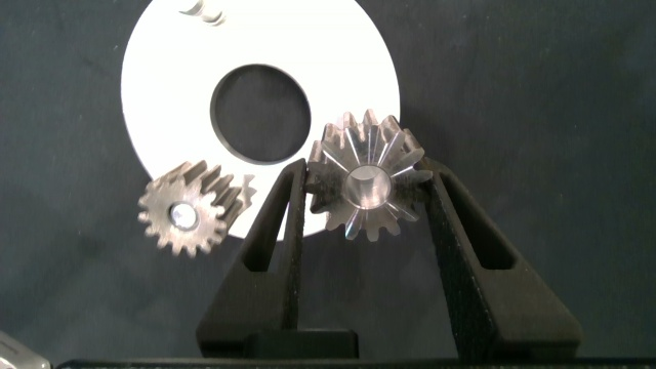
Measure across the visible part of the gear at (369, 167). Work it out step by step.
Real span: about 4.3 cm
Edges: (347, 237), (386, 118)
Span in pixels = sqrt((386 - 347)^2 + (237 - 118)^2) = 125 px
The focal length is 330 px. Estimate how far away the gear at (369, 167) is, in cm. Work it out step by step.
Depth = focal length * real span / span in pixels = 330 * 4.3 / 125 = 11.4 cm
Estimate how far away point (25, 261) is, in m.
0.207
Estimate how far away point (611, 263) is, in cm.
19.3
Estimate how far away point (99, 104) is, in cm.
17.2
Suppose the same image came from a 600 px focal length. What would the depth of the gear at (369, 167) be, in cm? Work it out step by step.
Depth = focal length * real span / span in pixels = 600 * 4.3 / 125 = 20.6 cm
